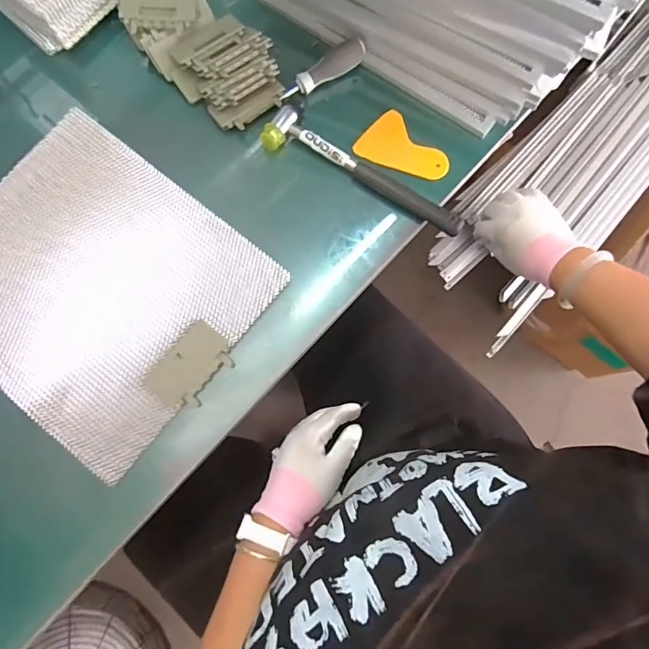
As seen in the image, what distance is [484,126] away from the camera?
1.704 feet

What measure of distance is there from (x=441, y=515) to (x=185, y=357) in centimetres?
29.4

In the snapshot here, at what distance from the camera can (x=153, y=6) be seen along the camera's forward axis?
50.6 cm

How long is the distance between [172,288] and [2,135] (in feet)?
1.18

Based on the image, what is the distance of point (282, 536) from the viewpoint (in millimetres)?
433

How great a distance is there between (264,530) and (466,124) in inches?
19.63

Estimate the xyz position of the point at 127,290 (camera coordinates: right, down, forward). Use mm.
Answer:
(-206, -36, 472)

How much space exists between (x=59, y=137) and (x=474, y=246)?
56.4cm

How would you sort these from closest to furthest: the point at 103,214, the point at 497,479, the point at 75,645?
1. the point at 497,479
2. the point at 103,214
3. the point at 75,645

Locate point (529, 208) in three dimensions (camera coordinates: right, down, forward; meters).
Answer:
(0.258, -0.146, 0.567)

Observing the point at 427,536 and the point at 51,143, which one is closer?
the point at 427,536

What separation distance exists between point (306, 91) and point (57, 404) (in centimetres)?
43.2

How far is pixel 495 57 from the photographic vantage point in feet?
1.47

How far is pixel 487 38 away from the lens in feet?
1.44

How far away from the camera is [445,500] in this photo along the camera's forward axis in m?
0.29

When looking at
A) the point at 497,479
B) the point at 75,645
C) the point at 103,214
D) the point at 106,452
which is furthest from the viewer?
the point at 75,645

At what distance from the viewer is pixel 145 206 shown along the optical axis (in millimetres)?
489

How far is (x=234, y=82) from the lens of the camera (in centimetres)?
49.5

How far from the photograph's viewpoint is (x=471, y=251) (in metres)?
0.68

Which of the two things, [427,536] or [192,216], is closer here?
[427,536]

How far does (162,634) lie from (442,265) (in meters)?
0.95

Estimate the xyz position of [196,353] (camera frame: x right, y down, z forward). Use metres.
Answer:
(-0.131, 0.030, 0.462)
